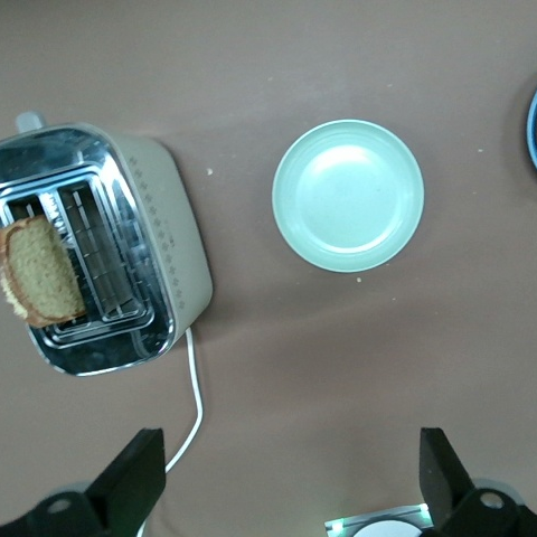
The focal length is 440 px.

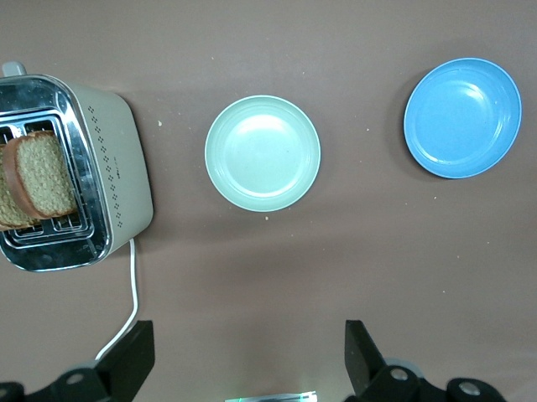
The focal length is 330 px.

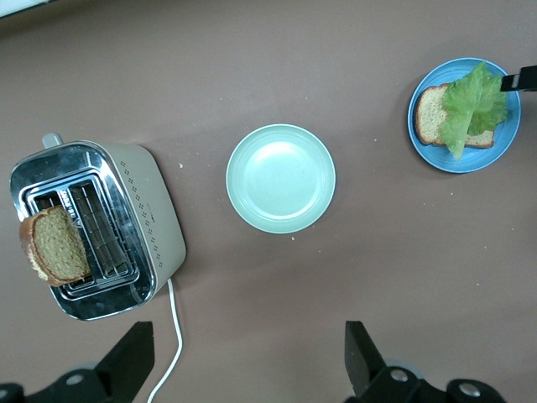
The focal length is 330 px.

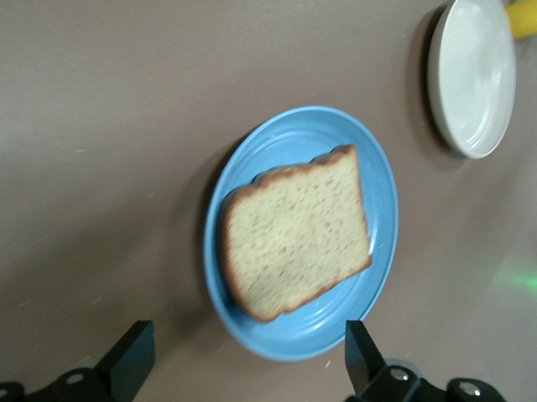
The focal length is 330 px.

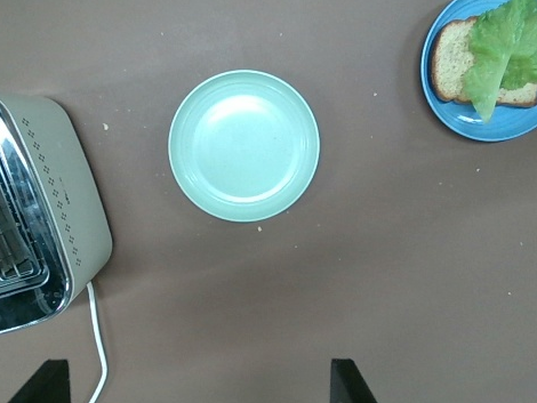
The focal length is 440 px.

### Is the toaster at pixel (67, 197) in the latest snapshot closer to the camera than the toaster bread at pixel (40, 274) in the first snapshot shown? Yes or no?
no

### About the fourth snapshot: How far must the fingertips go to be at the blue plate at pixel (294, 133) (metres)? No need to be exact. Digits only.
0.15

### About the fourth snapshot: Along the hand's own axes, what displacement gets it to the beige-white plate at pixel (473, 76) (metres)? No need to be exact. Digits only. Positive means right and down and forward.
0.27, -0.21, 0.28

